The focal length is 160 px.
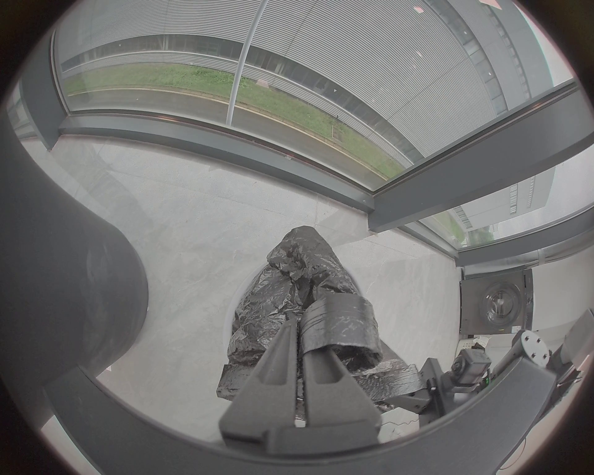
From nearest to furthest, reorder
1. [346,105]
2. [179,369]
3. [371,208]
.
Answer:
[179,369] → [346,105] → [371,208]

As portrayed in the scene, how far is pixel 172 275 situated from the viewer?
0.315 m

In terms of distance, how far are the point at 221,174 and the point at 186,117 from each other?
223 mm

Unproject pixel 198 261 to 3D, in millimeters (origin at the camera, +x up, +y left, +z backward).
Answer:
(-54, 241, -351)

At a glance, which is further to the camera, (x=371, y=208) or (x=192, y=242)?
(x=371, y=208)

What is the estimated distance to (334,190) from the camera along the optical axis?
0.544 metres

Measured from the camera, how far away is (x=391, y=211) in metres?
0.552

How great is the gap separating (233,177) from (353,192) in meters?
0.430

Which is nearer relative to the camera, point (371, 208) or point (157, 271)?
point (157, 271)

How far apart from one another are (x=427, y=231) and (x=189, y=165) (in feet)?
4.137

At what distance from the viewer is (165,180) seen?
13.69 inches

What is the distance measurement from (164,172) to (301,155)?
0.427 meters

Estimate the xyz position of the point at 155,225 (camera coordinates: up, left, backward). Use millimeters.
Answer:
(35, 354, -317)

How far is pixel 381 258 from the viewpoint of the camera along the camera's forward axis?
2.137 ft

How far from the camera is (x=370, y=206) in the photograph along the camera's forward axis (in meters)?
0.617

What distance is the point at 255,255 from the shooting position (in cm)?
41.8

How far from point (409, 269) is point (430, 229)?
394 mm

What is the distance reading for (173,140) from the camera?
342 mm

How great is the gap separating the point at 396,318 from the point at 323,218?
1.939ft

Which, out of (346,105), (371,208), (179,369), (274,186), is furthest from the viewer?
(371,208)

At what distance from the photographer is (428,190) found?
0.427m

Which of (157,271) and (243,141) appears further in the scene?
(243,141)

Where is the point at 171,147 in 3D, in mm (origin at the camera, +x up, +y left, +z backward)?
(275, 375, -361)
